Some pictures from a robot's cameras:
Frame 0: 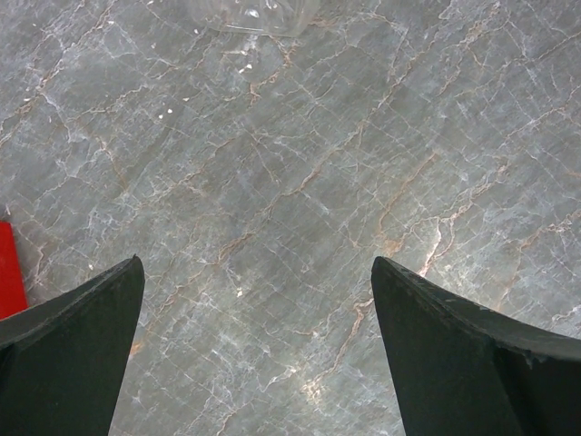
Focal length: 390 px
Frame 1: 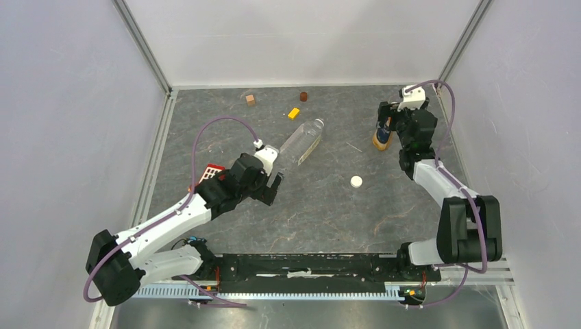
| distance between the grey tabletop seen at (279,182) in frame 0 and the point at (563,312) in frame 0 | 0.204 meters |
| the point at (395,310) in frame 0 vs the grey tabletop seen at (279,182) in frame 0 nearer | the point at (395,310) in frame 0 |
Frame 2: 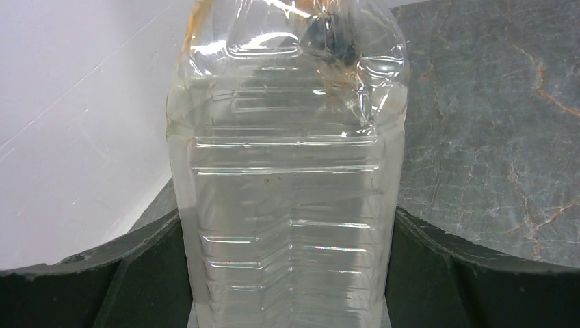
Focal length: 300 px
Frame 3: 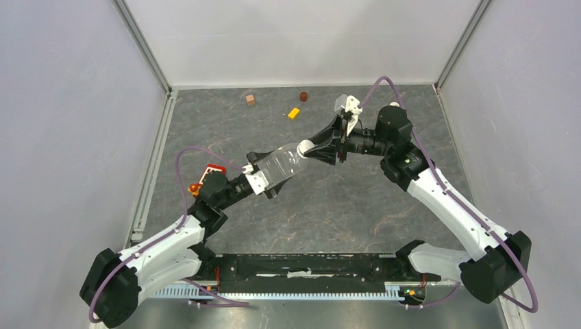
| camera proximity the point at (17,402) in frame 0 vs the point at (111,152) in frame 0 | the point at (17,402) in frame 0 |
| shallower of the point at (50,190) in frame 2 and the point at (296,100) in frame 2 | the point at (296,100) in frame 2 |
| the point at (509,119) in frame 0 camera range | 0.261 meters |
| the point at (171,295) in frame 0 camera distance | 0.266 meters |
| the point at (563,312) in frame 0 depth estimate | 0.268 meters |
